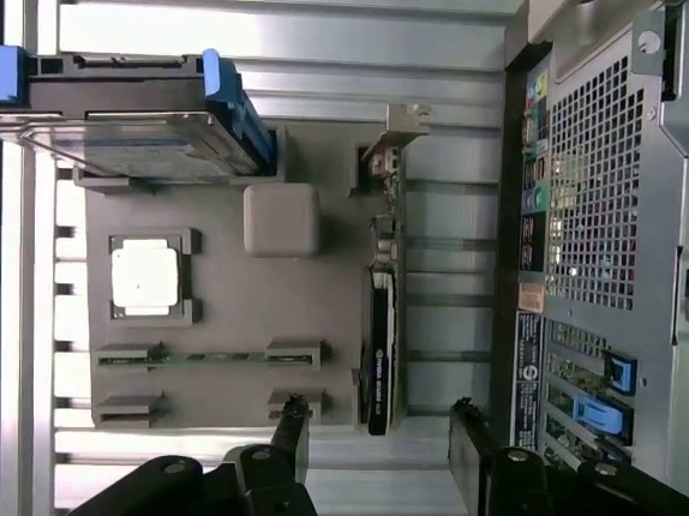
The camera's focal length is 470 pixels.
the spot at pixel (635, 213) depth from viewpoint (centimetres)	19.3
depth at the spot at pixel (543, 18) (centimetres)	25.8
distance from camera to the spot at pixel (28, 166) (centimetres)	33.0
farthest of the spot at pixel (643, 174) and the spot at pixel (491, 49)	spot at pixel (491, 49)
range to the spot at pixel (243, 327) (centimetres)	32.6
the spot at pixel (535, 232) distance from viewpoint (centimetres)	29.1
